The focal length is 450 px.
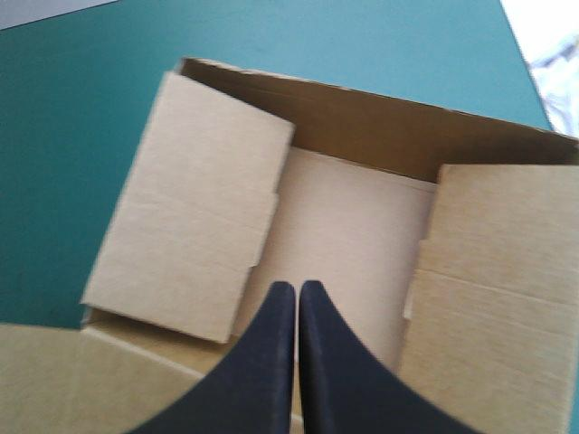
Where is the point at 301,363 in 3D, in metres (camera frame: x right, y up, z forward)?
(0.003, -0.039, 0.105)

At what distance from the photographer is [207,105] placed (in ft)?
1.00

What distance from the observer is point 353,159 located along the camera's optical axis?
398 mm

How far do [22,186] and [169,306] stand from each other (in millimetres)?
277

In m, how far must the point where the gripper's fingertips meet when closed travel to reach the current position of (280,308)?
0.02

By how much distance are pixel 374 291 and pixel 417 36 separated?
249mm

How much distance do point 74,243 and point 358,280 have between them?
0.882 ft

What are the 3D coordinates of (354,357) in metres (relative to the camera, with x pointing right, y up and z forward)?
(0.012, -0.029, 0.082)

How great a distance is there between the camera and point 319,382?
74mm

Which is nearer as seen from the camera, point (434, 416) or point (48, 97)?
point (434, 416)

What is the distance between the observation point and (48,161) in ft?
1.51

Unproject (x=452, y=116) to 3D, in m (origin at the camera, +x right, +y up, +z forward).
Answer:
(0.104, 0.051, 0.285)

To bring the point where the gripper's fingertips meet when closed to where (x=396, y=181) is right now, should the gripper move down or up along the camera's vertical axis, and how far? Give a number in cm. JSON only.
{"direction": "up", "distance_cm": 4.5}

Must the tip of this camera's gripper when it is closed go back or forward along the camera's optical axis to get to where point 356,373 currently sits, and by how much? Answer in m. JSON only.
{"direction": "back", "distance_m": 0.046}

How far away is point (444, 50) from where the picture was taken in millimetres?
427

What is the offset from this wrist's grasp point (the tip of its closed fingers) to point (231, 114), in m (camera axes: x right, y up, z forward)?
(-0.041, 0.089, 0.189)

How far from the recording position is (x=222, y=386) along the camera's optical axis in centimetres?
7.2

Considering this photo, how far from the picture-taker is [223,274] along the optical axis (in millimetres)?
290

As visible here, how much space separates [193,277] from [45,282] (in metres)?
0.22

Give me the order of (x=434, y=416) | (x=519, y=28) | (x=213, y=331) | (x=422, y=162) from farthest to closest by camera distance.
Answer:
1. (x=519, y=28)
2. (x=422, y=162)
3. (x=213, y=331)
4. (x=434, y=416)

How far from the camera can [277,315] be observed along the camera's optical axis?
0.321ft

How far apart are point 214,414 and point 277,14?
0.46m

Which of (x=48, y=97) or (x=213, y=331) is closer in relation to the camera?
(x=213, y=331)

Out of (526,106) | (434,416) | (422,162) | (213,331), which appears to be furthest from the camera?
(526,106)

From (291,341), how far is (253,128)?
233mm

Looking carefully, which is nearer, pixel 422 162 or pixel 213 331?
pixel 213 331

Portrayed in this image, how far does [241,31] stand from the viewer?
471mm
